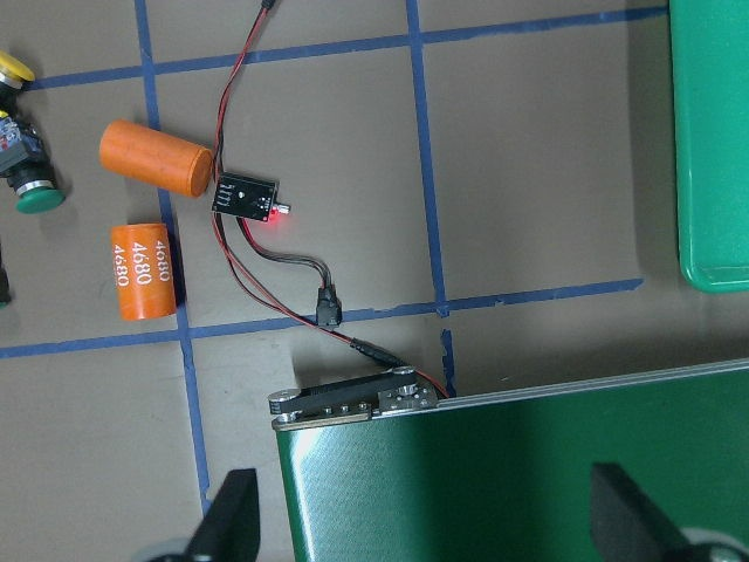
Operator: Which way should the gripper drift, right or left, to steer clear of the green button seen at x=35, y=201?
Robot: Right.
Operator: To push the green button seen at x=35, y=201 out of the shot without it ever being centred, should the camera turn left or right?
Robot: Right.
Operator: Someone directly behind the camera, looking where it looks, wants to face the plain orange cylinder seen at x=146, y=155. Should they turn left or right?
Robot: Left.
